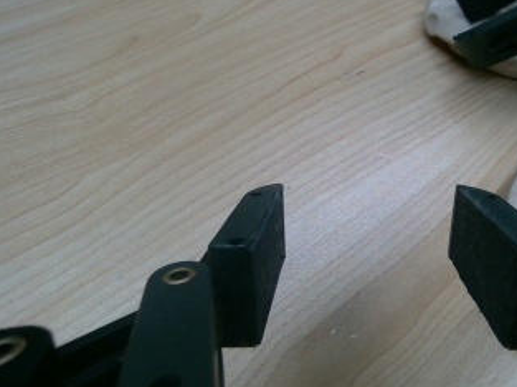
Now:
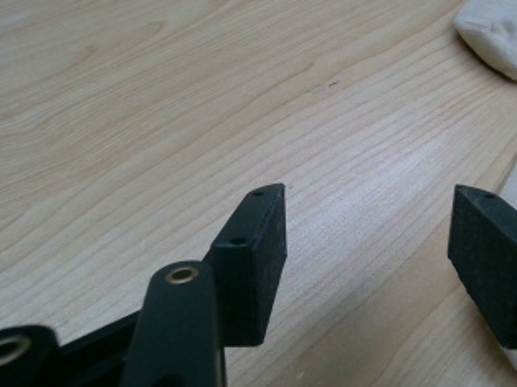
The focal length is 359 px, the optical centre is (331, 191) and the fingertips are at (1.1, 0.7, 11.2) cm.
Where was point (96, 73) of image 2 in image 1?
[139, 59]
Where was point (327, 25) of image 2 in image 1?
[354, 19]
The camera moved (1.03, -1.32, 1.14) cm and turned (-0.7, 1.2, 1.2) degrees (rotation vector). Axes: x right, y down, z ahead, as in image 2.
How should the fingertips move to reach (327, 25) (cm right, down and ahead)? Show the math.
In image 1: (354, 19)
Lens distortion: small
Corrected for the turn = (354, 19) rotated by (0.7, -1.2, -1.2) degrees = (343, 13)
Disparity in x = 343 − 327 = 16 px
Pixels from centre = 343 − 331 = 12 px
Depth = (focal length × move right − pixels from centre × move ahead) ÷ disparity = (359 × 1.03 − 12 × 1.14) ÷ 16 = (369.77 − 13.68) ÷ 16 = 356.09 ÷ 16 = 22.3 cm
Right of the camera = (x − centre x) × depth ÷ focal length = (327 − 331) × 22.3 ÷ 359 = -0.2 cm
Down from the camera = (y − centre y) × depth ÷ focal length = (25 − 191) × 22.3 ÷ 359 = -10.3 cm
Offset = (right, down, depth) − fingertips = (-0.2, -10.3, 22.3) − (1.1, 0.7, 11.2) = (-1.3, -11.0, 11.1) cm
Between the fingers? no
